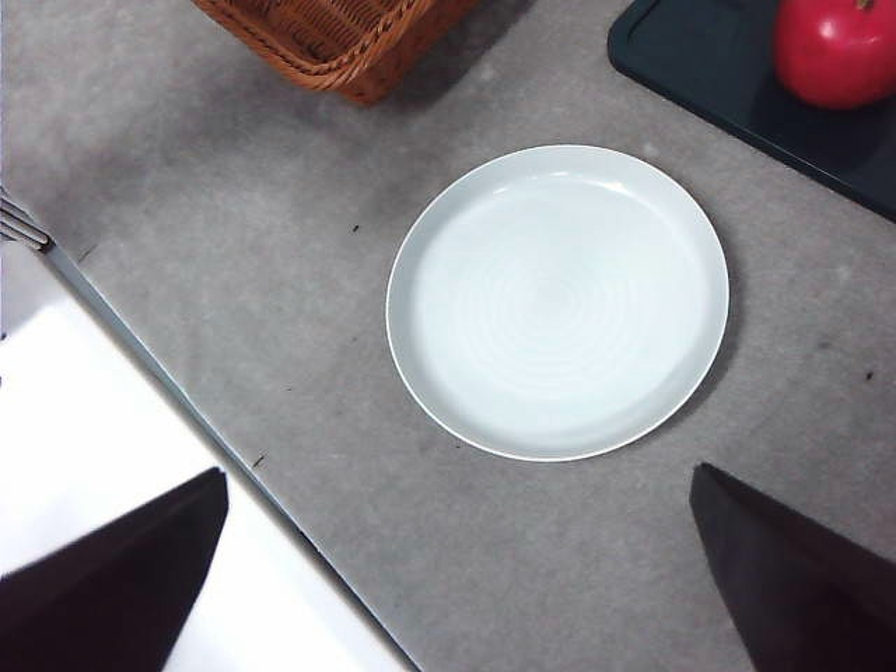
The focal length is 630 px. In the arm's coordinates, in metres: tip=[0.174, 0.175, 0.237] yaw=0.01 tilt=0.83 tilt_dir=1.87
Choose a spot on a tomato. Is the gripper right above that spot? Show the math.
Tomato: at (839, 48)
Going straight down, the gripper lands at: (586, 561)
Offset right in the image ~ 0.145 m
Offset up in the image ~ 0.227 m
Image right, in the arm's axes = (cos(yaw), sin(yaw)) = (cos(0.01), sin(0.01)) = (1.000, 0.010)
Image up, in the arm's axes = (-sin(yaw), cos(yaw)) = (-0.010, 1.000)
Move = offset right * image right + offset up * image up = 0.145 * (1.000, 0.010) + 0.227 * (-0.010, 1.000) = (0.143, 0.228) m
Target = tip + move = (0.174, 0.175) + (0.143, 0.228) = (0.317, 0.403) m
Length of the move = sqrt(0.143**2 + 0.228**2) = 0.269 m
Lined up (within 0.02 m)? 0.269 >= 0.02, so no
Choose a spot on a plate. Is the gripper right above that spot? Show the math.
Plate: at (559, 300)
Going straight down, the gripper lands at: (586, 561)
Offset right in the image ~ -0.003 m
Offset up in the image ~ 0.139 m
Image right, in the arm's axes = (cos(yaw), sin(yaw)) = (cos(0.01), sin(0.01)) = (1.000, 0.010)
Image up, in the arm's axes = (-sin(yaw), cos(yaw)) = (-0.010, 1.000)
Move = offset right * image right + offset up * image up = -0.003 * (1.000, 0.010) + 0.139 * (-0.010, 1.000) = (-0.004, 0.139) m
Target = tip + move = (0.174, 0.175) + (-0.004, 0.139) = (0.170, 0.314) m
Length of the move = sqrt((-0.004)**2 + 0.139**2) = 0.139 m
Lined up (within 0.02 m)? 0.139 >= 0.02, so no
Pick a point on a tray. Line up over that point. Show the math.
Tray: at (700, 72)
Going straight down, the gripper lands at: (586, 561)
Offset right in the image ~ 0.091 m
Offset up in the image ~ 0.276 m
Image right, in the arm's axes = (cos(yaw), sin(yaw)) = (cos(0.01), sin(0.01)) = (1.000, 0.010)
Image up, in the arm's axes = (-sin(yaw), cos(yaw)) = (-0.010, 1.000)
Move = offset right * image right + offset up * image up = 0.091 * (1.000, 0.010) + 0.276 * (-0.010, 1.000) = (0.088, 0.277) m
Target = tip + move = (0.174, 0.175) + (0.088, 0.277) = (0.262, 0.452) m
Length of the move = sqrt(0.088**2 + 0.277**2) = 0.291 m
Already lined up (within 0.02 m)? 0.291 >= 0.02, so no
